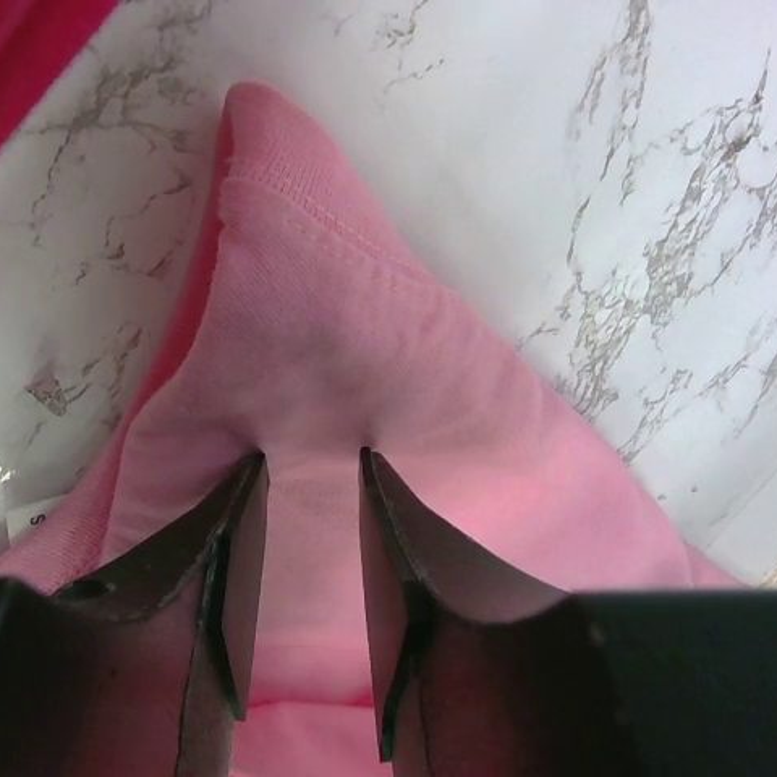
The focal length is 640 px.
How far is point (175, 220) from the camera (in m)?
0.119
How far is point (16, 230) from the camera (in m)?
0.107
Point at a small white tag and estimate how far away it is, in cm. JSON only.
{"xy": [26, 517], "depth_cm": 13.2}
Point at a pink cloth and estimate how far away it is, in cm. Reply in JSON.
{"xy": [314, 347], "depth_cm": 12.9}
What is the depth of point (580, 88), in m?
0.146
